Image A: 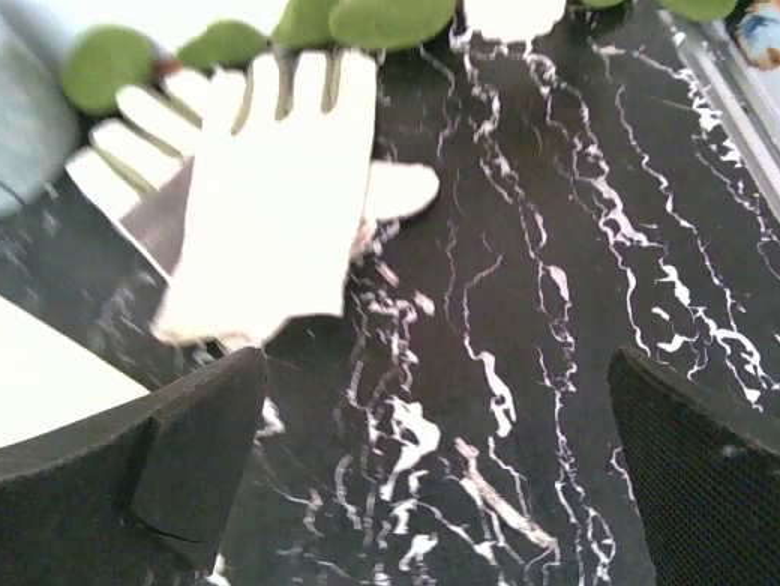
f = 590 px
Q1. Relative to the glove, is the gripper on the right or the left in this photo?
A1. Right.

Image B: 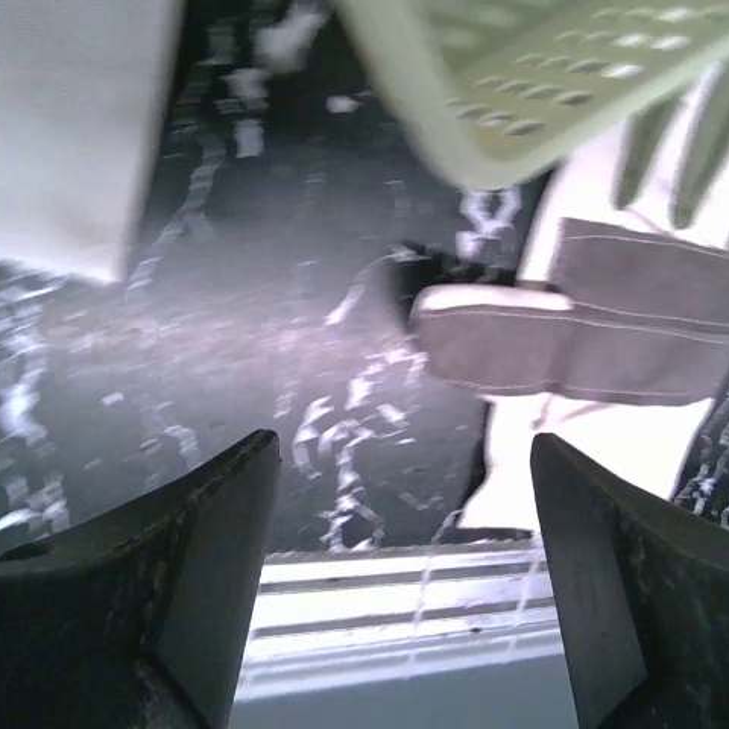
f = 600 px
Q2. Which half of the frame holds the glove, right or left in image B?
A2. Right.

